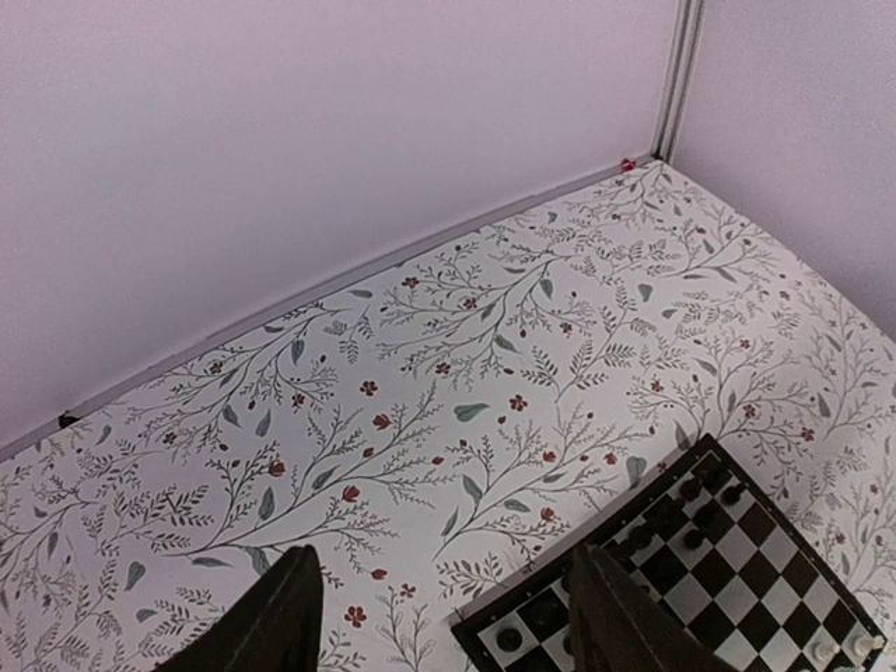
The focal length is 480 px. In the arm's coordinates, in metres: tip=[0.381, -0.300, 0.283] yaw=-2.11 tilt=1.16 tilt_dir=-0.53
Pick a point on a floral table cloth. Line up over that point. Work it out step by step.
Floral table cloth: at (430, 420)
Spot straight below the gripper: (453, 643)
Gap right in the image ≈ -0.020 m
Gap up in the image ≈ 0.195 m
Image right, in the arm's axes = (cos(yaw), sin(yaw)) = (cos(-2.11), sin(-2.11)) = (-0.513, -0.858)
Image up, in the arm's axes = (-sin(yaw), cos(yaw)) = (0.858, -0.513)
Move = gap right · image right + gap up · image up = -0.020 · (-0.513, -0.858) + 0.195 · (0.858, -0.513) = (0.178, -0.083) m
New position = tip + move = (0.381, -0.300) + (0.178, -0.083) = (0.559, -0.383) m
Distance to move = √(0.178² + (-0.083)²) = 0.196 m
Lined up to begin with (within 0.02 m)? 0.196 ≥ 0.02, so no
